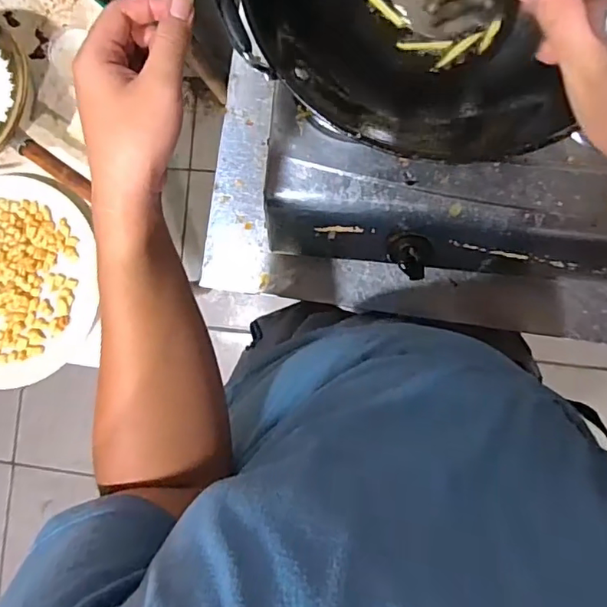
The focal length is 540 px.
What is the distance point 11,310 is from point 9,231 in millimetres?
98

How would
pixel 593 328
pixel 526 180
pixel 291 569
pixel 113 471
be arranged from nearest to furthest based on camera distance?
pixel 291 569
pixel 113 471
pixel 526 180
pixel 593 328

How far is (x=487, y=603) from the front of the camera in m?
0.215

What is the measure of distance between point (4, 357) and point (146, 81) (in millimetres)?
492

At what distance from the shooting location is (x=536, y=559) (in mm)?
232

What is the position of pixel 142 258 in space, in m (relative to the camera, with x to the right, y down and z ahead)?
(-0.100, -0.031, 0.321)

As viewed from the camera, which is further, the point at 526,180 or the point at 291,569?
the point at 526,180

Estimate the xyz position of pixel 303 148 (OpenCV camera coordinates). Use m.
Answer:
(-0.002, -0.148, 0.477)

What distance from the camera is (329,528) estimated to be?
0.247 meters

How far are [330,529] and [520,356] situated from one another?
0.522 m

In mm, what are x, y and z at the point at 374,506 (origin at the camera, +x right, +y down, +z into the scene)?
(29, 84, 259)

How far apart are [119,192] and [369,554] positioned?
0.720 feet

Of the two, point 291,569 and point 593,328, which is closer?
point 291,569

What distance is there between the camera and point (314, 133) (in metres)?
0.473

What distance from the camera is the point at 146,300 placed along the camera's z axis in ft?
1.084

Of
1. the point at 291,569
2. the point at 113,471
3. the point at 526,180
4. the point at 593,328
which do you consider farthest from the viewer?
the point at 593,328

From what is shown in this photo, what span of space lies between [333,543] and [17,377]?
54.9 centimetres

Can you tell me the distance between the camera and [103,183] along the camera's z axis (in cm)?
30.4

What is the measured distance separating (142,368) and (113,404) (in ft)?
0.100

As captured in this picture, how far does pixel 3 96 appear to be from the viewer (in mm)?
553

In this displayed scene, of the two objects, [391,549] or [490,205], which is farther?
[490,205]

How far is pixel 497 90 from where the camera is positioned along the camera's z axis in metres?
0.435

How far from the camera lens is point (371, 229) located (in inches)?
19.87
